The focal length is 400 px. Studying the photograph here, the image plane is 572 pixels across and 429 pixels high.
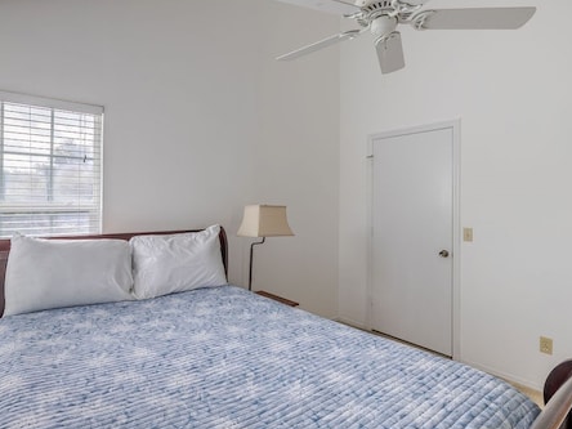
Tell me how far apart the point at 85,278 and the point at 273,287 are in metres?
1.92

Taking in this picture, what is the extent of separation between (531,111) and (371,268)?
1.93m

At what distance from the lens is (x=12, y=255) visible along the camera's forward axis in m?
2.13

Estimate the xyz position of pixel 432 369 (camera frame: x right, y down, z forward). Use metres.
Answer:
(0.54, 0.57, 1.54)

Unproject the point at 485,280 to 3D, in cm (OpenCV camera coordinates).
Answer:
(156, 51, 327)

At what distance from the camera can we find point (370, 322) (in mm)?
4112

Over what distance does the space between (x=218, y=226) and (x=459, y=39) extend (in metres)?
2.51

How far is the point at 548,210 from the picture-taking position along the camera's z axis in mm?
2936

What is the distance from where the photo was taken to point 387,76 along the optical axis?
3.82 metres

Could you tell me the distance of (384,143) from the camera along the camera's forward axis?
3892 mm

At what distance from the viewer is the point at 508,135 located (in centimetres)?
310

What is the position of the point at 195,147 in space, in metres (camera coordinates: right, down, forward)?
(-0.76, -0.56, 3.22)

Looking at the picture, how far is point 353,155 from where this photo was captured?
4.18 meters

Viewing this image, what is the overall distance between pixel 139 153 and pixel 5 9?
1194 mm

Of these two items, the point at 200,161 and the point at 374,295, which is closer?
the point at 200,161

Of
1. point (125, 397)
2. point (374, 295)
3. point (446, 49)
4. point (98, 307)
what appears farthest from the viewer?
point (374, 295)

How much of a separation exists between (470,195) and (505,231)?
374mm

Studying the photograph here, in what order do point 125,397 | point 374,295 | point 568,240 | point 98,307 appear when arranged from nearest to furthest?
point 125,397 < point 98,307 < point 568,240 < point 374,295

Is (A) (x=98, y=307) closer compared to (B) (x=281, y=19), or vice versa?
(A) (x=98, y=307)

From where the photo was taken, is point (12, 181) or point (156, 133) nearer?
point (12, 181)

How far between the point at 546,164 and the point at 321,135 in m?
1.96

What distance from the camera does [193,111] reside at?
3.21 metres

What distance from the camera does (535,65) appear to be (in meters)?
2.95
